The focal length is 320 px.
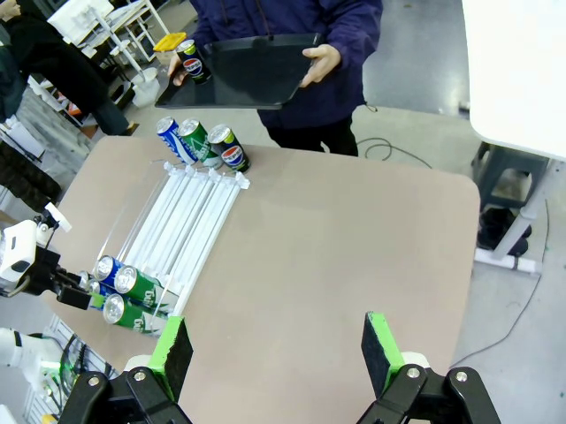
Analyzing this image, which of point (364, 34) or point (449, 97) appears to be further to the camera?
point (449, 97)

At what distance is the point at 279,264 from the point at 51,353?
82.4 centimetres

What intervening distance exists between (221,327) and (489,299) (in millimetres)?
1259

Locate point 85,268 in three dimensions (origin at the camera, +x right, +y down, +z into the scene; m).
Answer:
(-0.529, 0.135, 0.738)

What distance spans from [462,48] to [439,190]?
7.192 ft

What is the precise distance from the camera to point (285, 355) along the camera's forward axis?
50.1 cm

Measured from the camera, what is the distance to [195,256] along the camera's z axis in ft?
2.097

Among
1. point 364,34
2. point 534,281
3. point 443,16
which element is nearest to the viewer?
point 364,34

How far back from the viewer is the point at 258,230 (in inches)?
24.71

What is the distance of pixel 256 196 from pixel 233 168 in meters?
0.085

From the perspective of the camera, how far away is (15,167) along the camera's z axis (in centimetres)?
188.3

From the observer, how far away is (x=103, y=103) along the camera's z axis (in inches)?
87.24

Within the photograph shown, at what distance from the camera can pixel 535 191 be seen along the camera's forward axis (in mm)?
764

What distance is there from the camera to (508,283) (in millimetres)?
1218

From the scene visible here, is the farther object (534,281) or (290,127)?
(534,281)

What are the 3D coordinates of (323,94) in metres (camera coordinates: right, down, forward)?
(0.104, -0.324, 0.797)

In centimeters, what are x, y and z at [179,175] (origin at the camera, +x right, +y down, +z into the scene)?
(-25.9, -10.7, 76.4)

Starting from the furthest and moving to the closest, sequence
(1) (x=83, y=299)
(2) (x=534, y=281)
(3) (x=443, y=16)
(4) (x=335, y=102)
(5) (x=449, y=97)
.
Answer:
1. (3) (x=443, y=16)
2. (5) (x=449, y=97)
3. (2) (x=534, y=281)
4. (4) (x=335, y=102)
5. (1) (x=83, y=299)

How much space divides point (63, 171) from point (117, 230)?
8.614 ft

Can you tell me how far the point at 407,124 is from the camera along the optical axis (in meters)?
1.771

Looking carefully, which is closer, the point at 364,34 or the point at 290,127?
the point at 364,34

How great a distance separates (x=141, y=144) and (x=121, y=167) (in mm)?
94

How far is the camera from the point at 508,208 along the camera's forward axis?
4.231 feet
